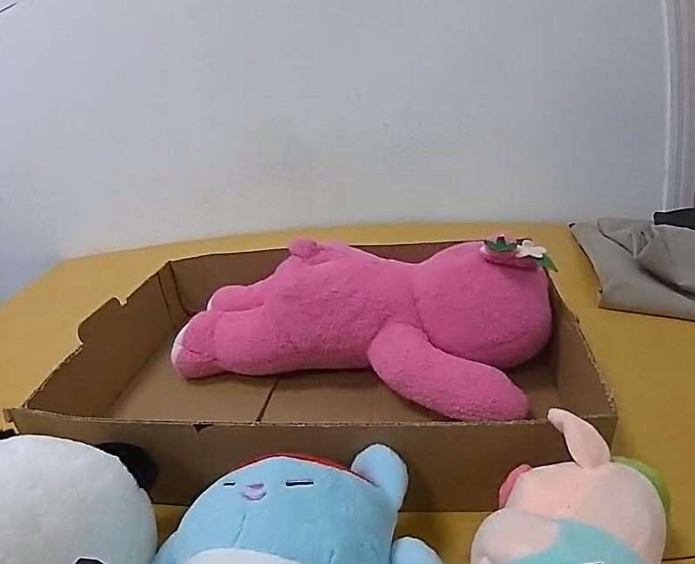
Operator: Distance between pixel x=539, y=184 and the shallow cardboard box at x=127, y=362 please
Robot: 80.1 cm
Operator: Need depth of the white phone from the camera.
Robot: This image doesn't seem to have a white phone in it.
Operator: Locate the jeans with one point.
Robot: I'd need a view that shows the jeans, and this one doesn't.
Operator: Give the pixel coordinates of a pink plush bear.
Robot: x=377, y=319
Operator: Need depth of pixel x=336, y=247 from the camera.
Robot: 52.3 cm
